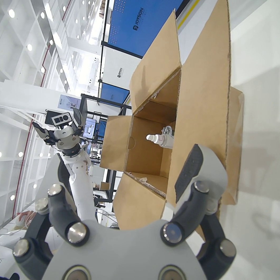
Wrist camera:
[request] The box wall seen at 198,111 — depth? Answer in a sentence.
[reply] It's about 0.14 metres away.
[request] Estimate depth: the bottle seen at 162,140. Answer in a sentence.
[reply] I'd say 0.36 metres.
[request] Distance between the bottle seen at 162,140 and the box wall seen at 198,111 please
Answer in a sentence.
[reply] They're about 0.22 metres apart.
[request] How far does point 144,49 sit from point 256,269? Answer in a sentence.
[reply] It comes to 3.16 metres.
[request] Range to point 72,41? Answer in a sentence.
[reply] The depth is 4.39 metres.
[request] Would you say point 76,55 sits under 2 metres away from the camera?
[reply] No
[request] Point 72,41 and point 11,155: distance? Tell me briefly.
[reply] Looks like 4.58 metres.
